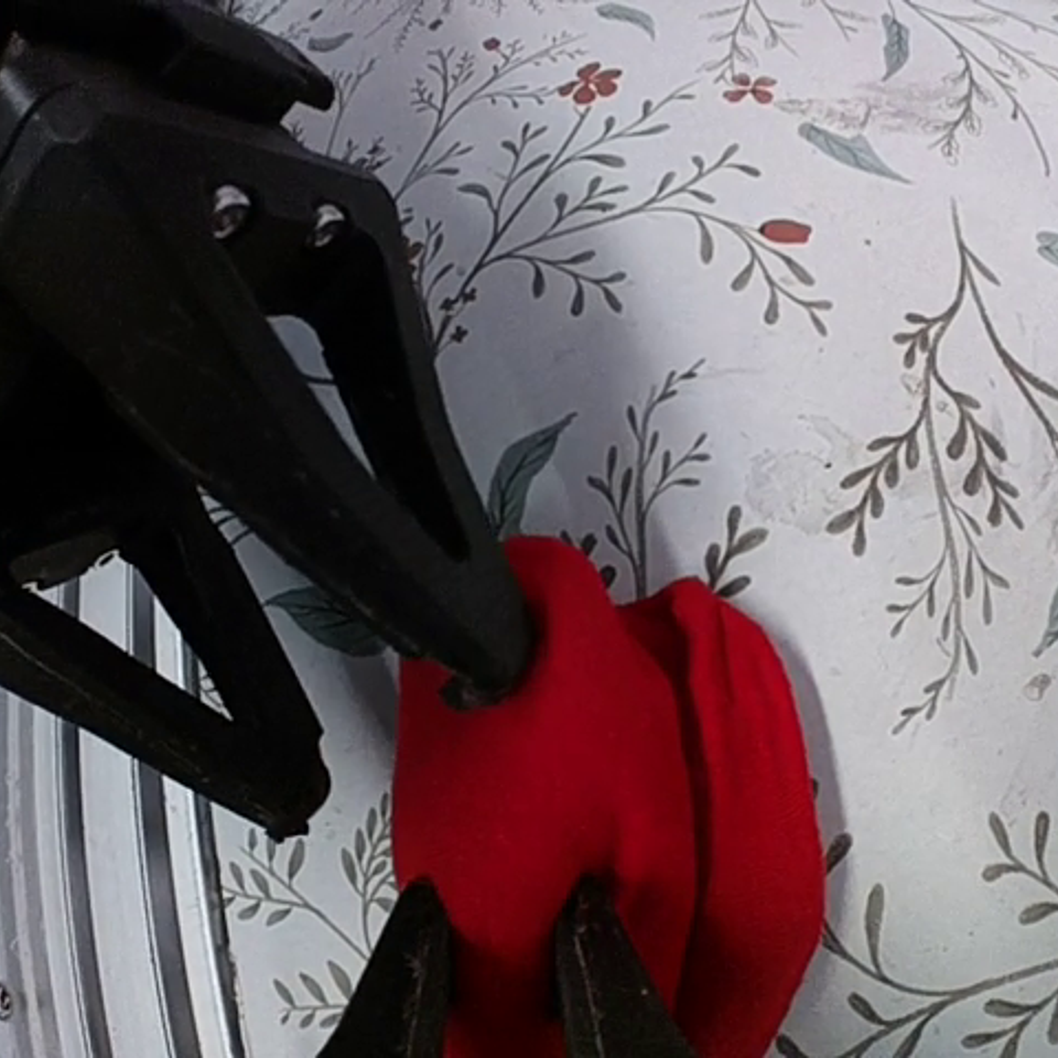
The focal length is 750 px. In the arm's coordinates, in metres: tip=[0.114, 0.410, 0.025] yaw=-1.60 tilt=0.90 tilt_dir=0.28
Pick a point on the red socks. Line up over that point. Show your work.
Red socks: pixel (668, 796)
Where the gripper would land: (505, 908)
Error right in the picture ≈ 0.023 m
Error up in the picture ≈ 0.014 m
Picture right, in the arm's axes = (cos(yaw), sin(yaw)) = (cos(-1.60), sin(-1.60)) = (-0.029, -1.000)
Picture up, in the arm's axes = (-sin(yaw), cos(yaw)) = (1.000, -0.029)
Move = error right × picture right + error up × picture up = 0.023 × (-0.029, -1.000) + 0.014 × (1.000, -0.029) = (0.013, -0.023) m
New position = tip + move = (0.114, 0.410) + (0.013, -0.023) = (0.127, 0.387) m
Length of the move = √(0.013² + (-0.023)²) = 0.026 m
Lined up before the move (within 0.02 m)? 0.026 ≥ 0.02, so no
